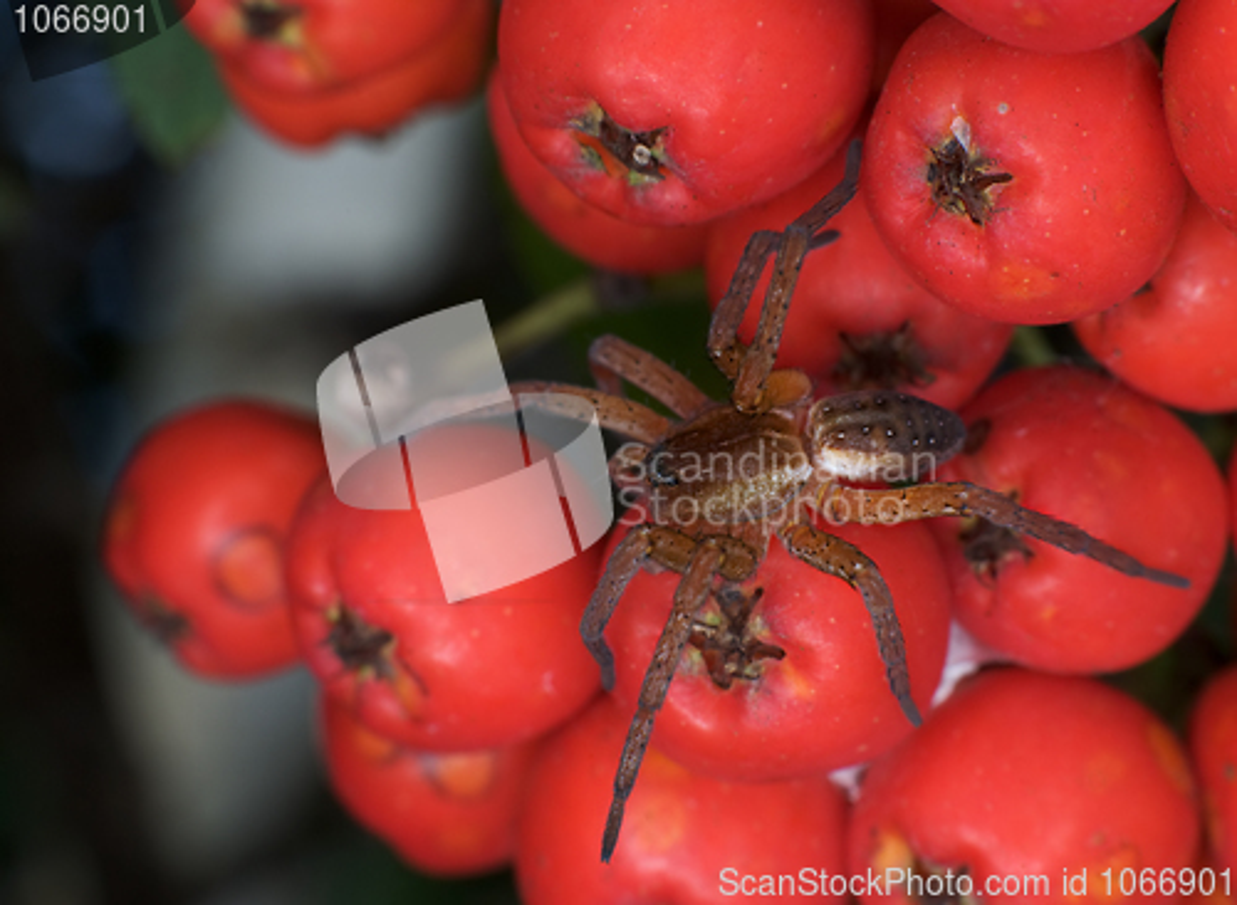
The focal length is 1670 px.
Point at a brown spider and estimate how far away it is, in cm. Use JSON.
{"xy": [770, 475], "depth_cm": 4.7}
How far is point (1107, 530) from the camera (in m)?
0.04
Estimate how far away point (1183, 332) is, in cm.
4.3
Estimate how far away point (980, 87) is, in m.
0.04
